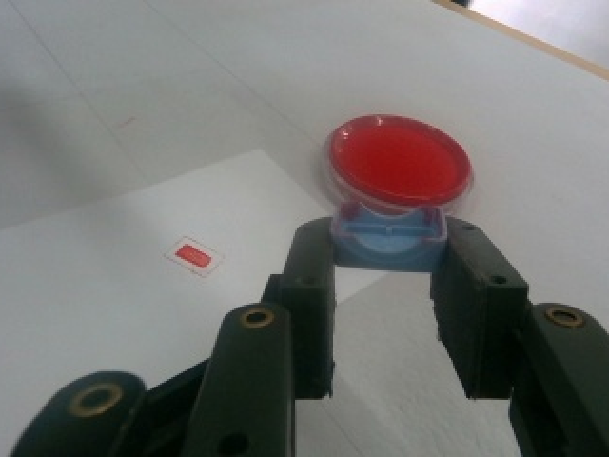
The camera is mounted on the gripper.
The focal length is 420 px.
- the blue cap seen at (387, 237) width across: 1.1 centimetres
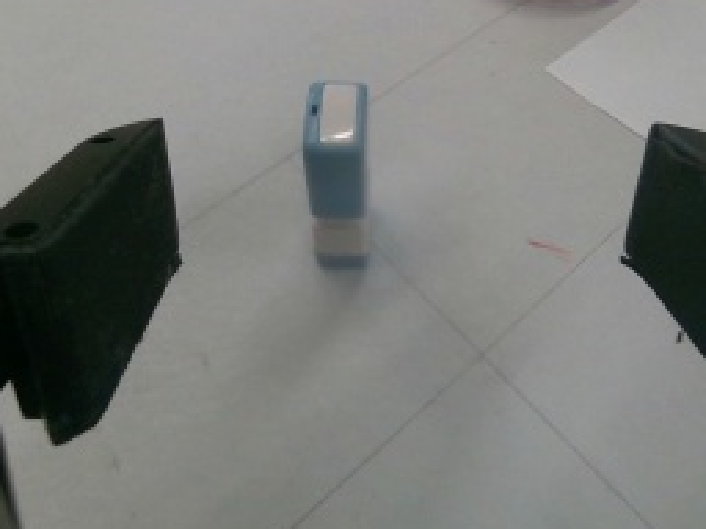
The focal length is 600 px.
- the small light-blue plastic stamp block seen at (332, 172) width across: 1.4 centimetres
